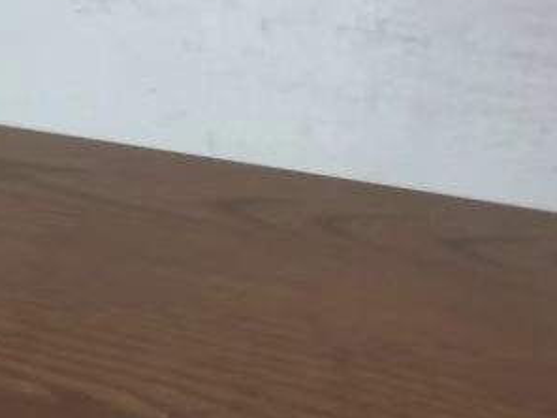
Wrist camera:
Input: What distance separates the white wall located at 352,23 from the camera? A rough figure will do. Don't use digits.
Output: Five hundred sixty-six millimetres.
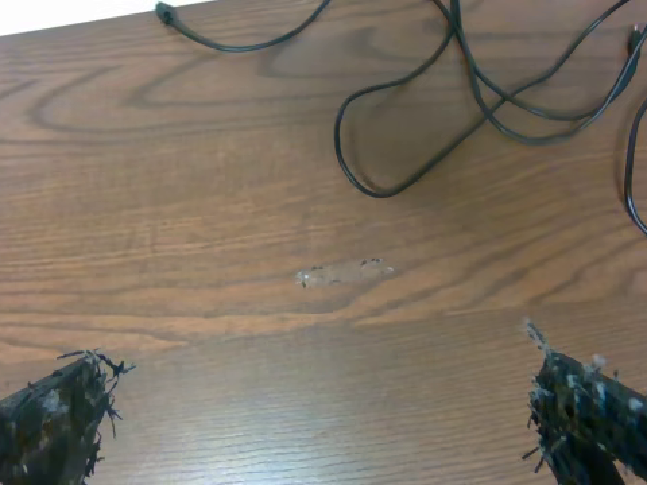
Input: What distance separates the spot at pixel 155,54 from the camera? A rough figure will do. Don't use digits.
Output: Four hundred forty-three millimetres.
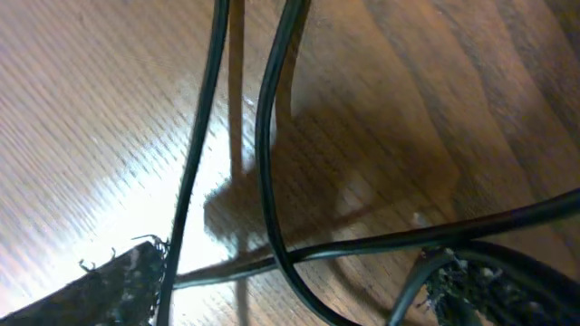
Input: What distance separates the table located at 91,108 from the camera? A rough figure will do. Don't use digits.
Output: One hundred thirteen millimetres.
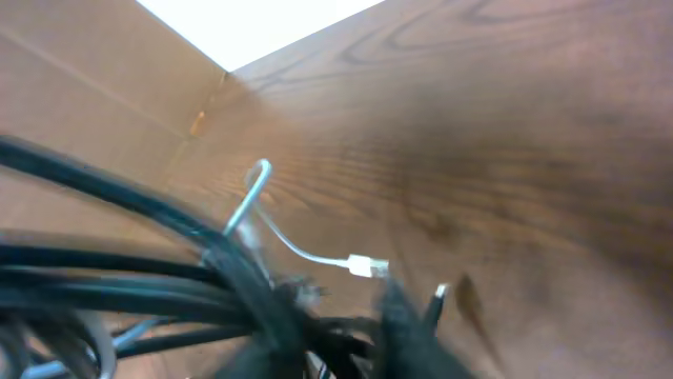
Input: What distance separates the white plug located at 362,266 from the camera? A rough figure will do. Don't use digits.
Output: Three hundred ten millimetres.
